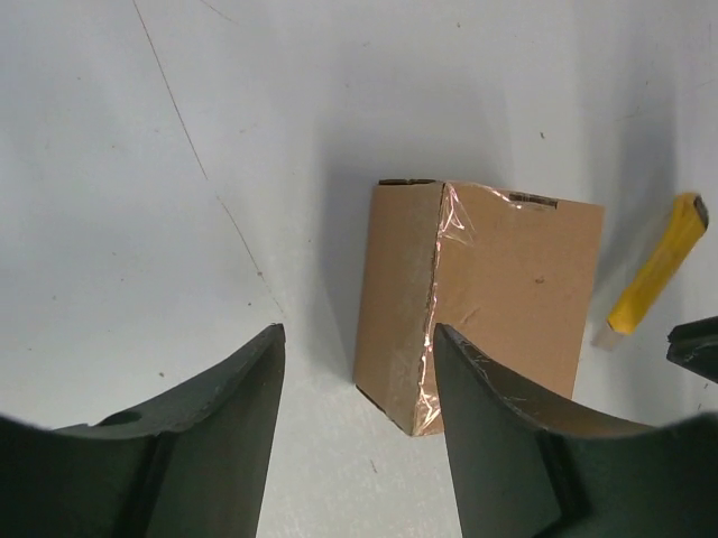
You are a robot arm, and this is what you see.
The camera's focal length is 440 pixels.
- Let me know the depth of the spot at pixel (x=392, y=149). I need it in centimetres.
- 23.0 centimetres.
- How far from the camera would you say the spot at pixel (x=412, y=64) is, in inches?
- 8.9 inches.
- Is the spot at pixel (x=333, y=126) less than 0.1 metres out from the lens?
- No.
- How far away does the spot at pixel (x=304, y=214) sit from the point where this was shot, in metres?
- 0.215 metres.
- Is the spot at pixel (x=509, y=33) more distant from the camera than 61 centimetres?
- No.
